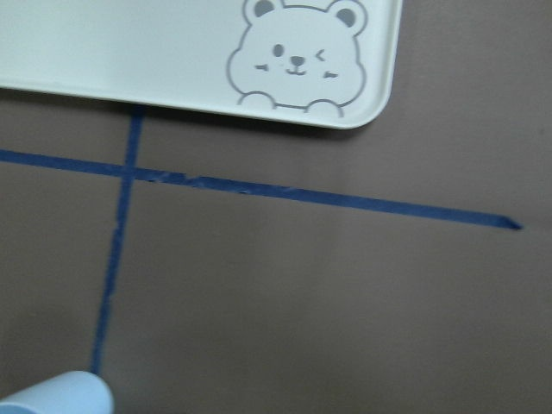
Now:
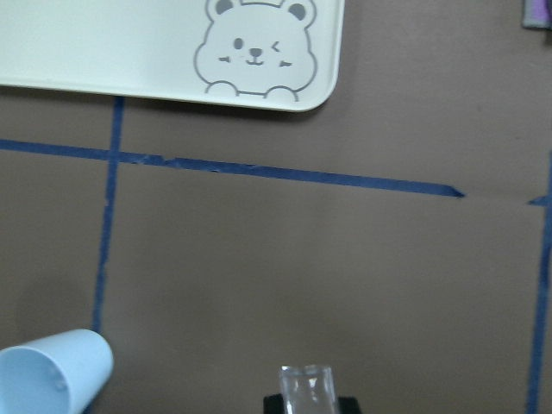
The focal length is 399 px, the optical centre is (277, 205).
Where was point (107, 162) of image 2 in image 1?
[120, 179]
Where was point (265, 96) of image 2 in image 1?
[305, 110]
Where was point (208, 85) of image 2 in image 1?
[241, 96]
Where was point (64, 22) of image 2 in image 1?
[77, 18]
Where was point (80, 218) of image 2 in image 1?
[85, 242]
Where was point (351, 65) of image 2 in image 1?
[403, 79]
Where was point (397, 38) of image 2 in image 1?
[455, 52]
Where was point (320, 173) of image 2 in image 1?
[365, 200]
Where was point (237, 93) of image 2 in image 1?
[274, 106]
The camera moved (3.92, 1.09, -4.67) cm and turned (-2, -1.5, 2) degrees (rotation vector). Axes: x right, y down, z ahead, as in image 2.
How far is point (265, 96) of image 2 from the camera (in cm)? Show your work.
Same point in image 1: (305, 110)
Lens distortion: small
Without the rotation = (305, 110) rotated by (2, 1.5, -2) degrees = (312, 94)
Shift in x = 312 − 265 = 47 px
Pixels from centre = 312 − 277 = 35 px
Depth = (focal length × move right − pixels from centre × move ahead) / shift = (399 × 3.92 − 35 × (-4.67)) / 47 = (1564.08 − (-163.45)) / 47 = 1727.53 / 47 = 36.8 cm
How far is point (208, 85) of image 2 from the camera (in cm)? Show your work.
Same point in image 1: (241, 96)
Lens distortion: small
Without the rotation = (241, 96) rotated by (2, 1.5, -2) degrees = (247, 82)
Shift in x = 247 − 208 = 39 px
Pixels from centre = 247 − 277 = -30 px
Depth = (focal length × move right − pixels from centre × move ahead) / shift = (399 × 3.92 − (-30) × (-4.67)) / 39 = (1564.08 − 140.1) / 39 = 1423.98 / 39 = 36.5 cm
